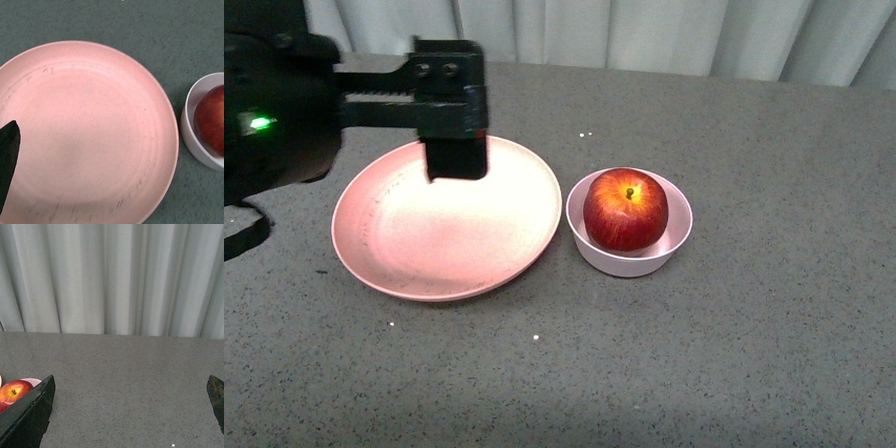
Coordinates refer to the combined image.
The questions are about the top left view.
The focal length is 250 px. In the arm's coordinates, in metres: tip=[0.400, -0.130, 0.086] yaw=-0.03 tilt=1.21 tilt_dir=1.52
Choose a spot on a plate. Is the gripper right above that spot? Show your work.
Plate: at (70, 132)
Where the gripper would land: (91, 219)
Gap right in the image ≈ -0.027 m
Gap up in the image ≈ 0.085 m
Image right, in the arm's axes = (cos(yaw), sin(yaw)) = (cos(-0.03), sin(-0.03)) = (1.000, -0.030)
Image up, in the arm's axes = (-sin(yaw), cos(yaw)) = (0.030, 1.000)
Move = gap right * image right + gap up * image up = -0.027 * (1.000, -0.030) + 0.085 * (0.030, 1.000) = (-0.024, 0.086) m
New position = tip + move = (0.400, -0.130) + (-0.024, 0.086) = (0.376, -0.044) m
Length of the move = sqrt((-0.024)^2 + 0.086^2) = 0.089 m
Lined up (within 0.02 m)? 0.089 >= 0.02, so no
